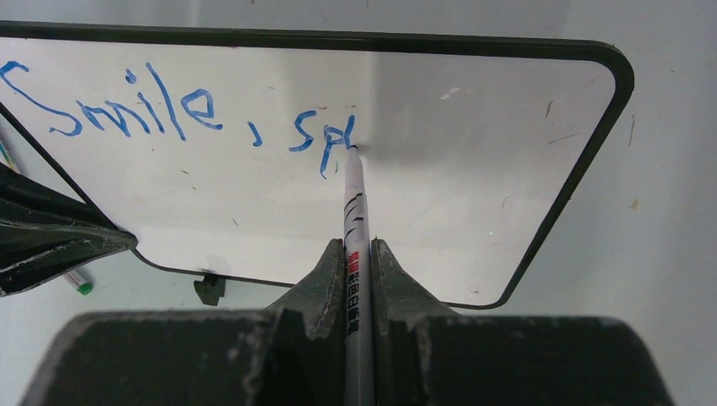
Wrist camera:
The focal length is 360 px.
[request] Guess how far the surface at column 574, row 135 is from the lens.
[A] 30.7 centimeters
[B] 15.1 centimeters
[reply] B
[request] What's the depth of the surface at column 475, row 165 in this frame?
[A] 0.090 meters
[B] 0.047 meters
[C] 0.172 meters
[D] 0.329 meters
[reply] C
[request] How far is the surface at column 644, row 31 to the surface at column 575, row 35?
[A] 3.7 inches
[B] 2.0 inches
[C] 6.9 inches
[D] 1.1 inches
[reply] B
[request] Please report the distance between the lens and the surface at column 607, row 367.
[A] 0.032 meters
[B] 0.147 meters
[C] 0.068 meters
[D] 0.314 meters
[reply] A
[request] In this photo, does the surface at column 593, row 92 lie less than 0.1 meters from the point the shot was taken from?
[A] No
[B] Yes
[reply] A
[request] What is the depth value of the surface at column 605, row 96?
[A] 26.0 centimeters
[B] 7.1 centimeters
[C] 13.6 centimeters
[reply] C
